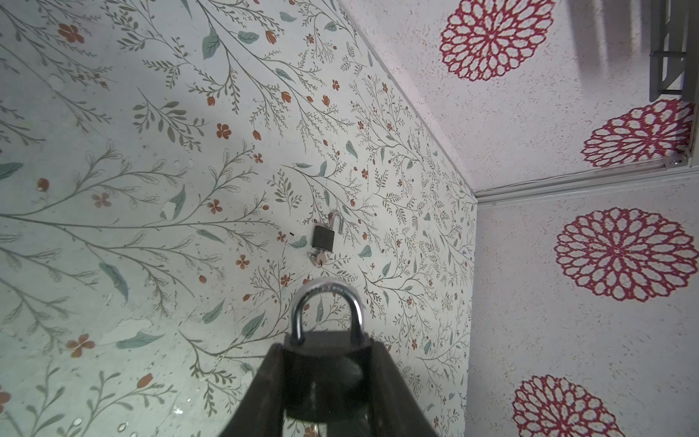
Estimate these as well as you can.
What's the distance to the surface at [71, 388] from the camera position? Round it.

approx. 18 centimetres

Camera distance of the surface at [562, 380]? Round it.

approx. 53 centimetres

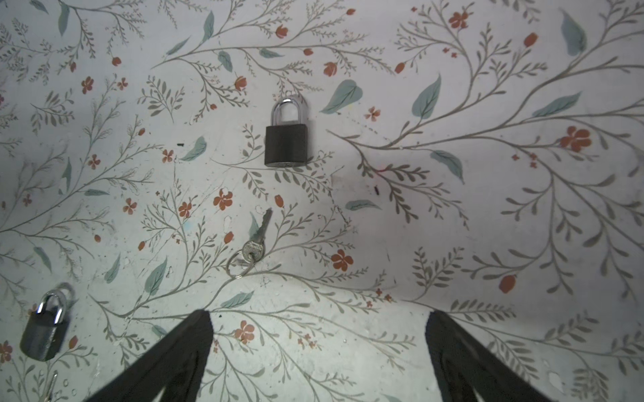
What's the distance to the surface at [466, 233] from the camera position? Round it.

approx. 15 centimetres

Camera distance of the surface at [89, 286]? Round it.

approx. 20 centimetres

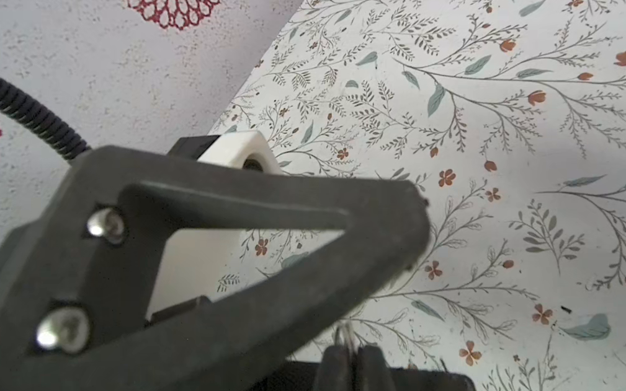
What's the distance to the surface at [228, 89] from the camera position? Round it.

approx. 73 centimetres

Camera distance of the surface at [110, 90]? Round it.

approx. 61 centimetres

